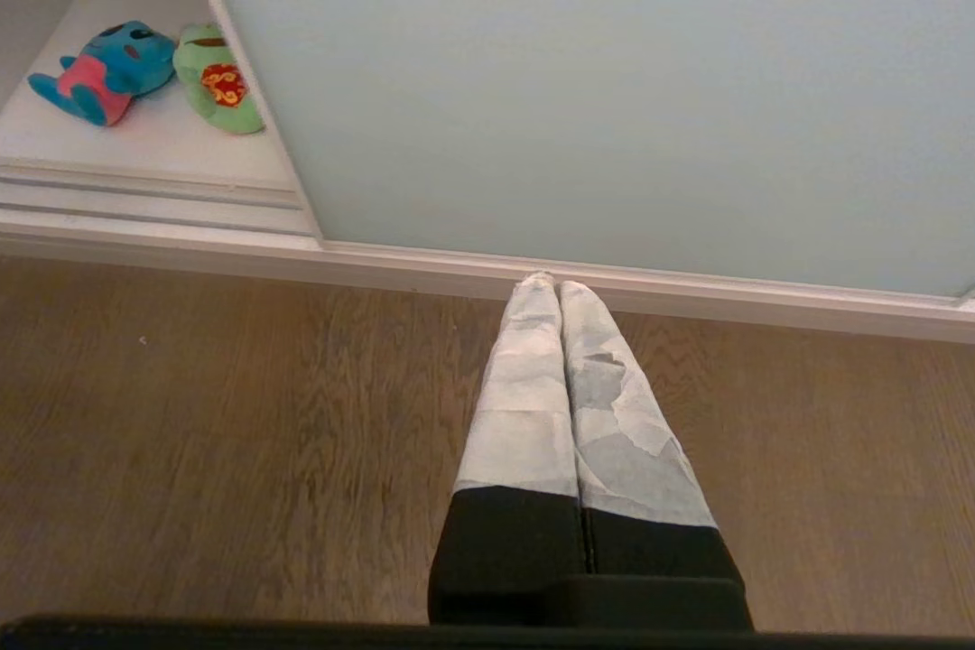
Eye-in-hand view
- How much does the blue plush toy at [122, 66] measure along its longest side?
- 16.9 cm.
